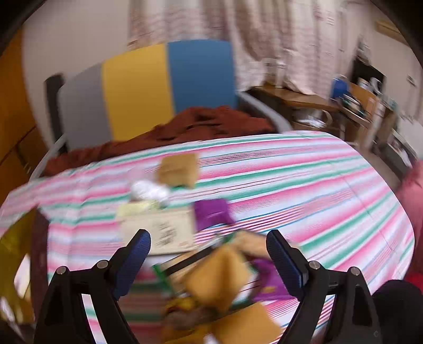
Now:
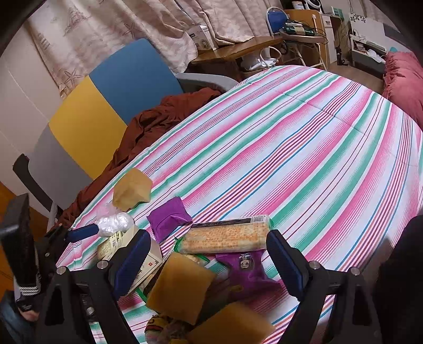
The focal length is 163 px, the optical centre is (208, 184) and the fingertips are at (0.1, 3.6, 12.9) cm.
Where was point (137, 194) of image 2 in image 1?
[187, 177]
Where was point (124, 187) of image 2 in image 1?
[180, 165]
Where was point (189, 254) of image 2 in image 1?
[239, 250]
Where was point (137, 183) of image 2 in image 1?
[191, 168]
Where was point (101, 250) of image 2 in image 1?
[125, 209]
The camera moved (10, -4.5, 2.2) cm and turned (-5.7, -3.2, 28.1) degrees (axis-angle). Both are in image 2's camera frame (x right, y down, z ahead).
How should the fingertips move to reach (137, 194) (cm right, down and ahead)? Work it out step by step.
Same point in image 1: (187, 177)
Lens distortion: too large to triangulate
Depth by eye ≈ 27.7 cm
Right of the camera ≈ -13.0 cm
Down from the camera ≈ 1.9 cm
Offset = (right, down, depth) - fingertips = (-13.0, 1.9, 27.7) - (0.1, 3.6, 12.9) = (-13.1, -1.7, 14.8) cm
Would the fingertips close on that exact spot? no
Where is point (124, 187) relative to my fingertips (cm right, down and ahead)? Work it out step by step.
Same point in image 1: (180, 165)
Lens distortion: too large to triangulate
Depth by eye ≈ 27.1 cm
Right of the camera ≈ -15.4 cm
Down from the camera ≈ 0.6 cm
Offset = (right, down, depth) - fingertips = (-15.4, 0.6, 27.1) - (0.1, 3.6, 12.9) = (-15.5, -3.0, 14.2) cm
Would the fingertips close on that exact spot? no
